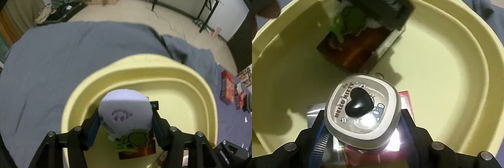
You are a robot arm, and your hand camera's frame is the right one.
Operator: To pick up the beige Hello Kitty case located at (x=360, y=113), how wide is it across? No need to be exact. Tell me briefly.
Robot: Something like 4 cm.
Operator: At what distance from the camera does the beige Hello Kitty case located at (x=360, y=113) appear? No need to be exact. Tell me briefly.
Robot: Depth: 9 cm.
